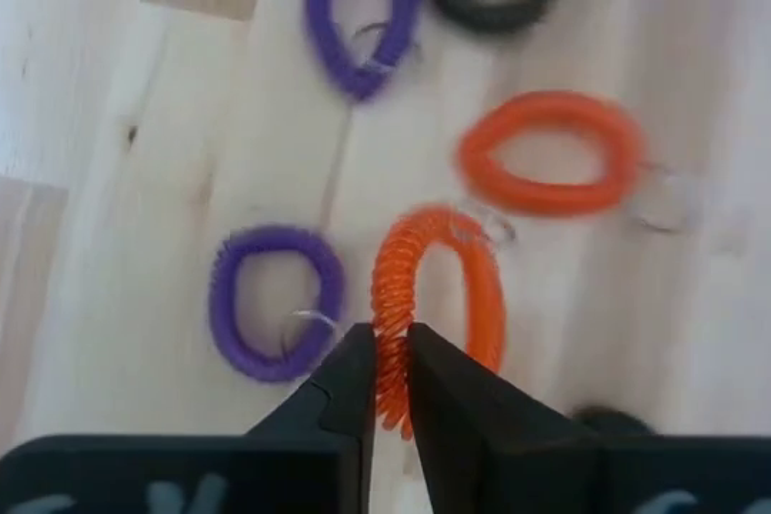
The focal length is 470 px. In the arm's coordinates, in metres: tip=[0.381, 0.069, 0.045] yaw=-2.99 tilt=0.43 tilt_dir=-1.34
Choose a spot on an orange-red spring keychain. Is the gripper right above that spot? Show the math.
Orange-red spring keychain: at (437, 306)
Spot straight below the gripper: (384, 323)
Offset right in the picture ~ 0.019 m
Offset up in the picture ~ 0.005 m
Picture right, in the arm's axes = (cos(yaw), sin(yaw)) = (cos(-2.99), sin(-2.99)) = (-0.989, -0.151)
Picture up, in the arm's axes = (-sin(yaw), cos(yaw)) = (0.151, -0.989)
Move = offset right * picture right + offset up * picture up = 0.019 * (-0.989, -0.151) + 0.005 * (0.151, -0.989) = (-0.018, -0.008) m
New position = tip + move = (0.381, 0.069) + (-0.018, -0.008) = (0.363, 0.061) m
Length of the move = sqrt((-0.018)**2 + (-0.008)**2) = 0.01970 m
Lined up (within 0.02 m)? 0.01970 < 0.02, so yes
